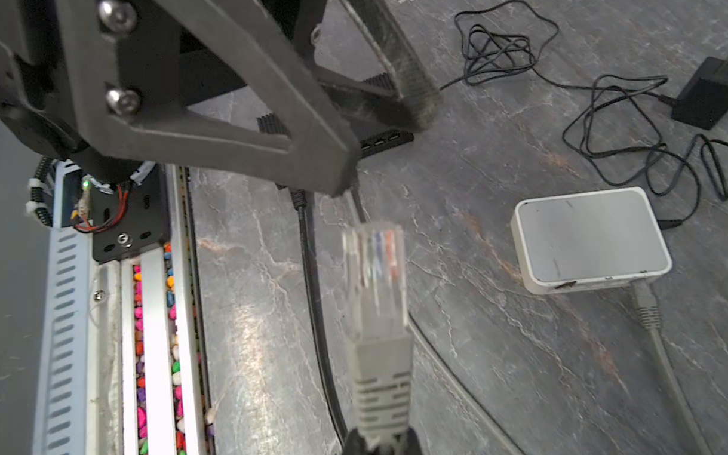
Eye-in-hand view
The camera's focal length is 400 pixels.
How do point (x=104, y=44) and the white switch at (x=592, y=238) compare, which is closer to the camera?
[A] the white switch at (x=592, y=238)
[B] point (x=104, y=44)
[B]

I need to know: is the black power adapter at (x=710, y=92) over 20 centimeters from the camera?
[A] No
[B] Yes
[B]

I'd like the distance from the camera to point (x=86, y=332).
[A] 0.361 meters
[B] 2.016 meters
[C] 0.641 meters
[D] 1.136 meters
[A]

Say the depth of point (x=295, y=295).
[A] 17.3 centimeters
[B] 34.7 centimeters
[B]

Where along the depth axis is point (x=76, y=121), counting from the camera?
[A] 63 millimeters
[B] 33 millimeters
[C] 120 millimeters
[C]

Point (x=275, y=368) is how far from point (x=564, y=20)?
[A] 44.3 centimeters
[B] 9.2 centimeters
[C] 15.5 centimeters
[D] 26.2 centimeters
[A]

